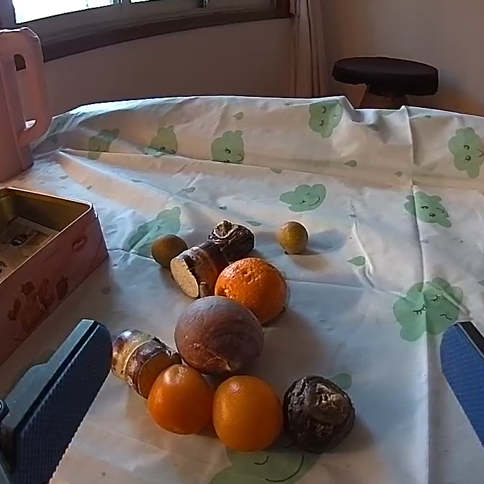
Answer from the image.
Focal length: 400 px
quick depth q: does the wrinkled dark fruit @ 319,409 need to go farther from the cam or closer to the cam to get to the pink tin box @ 10,258?
farther
If the bigger orange @ 179,403 is the reference, is the pink tin box @ 10,258 farther from the camera or closer?
farther
How does the pink tin box @ 10,258 compare with the large brown round fruit @ 218,336 in distance from the camera? Answer closer or farther.
farther
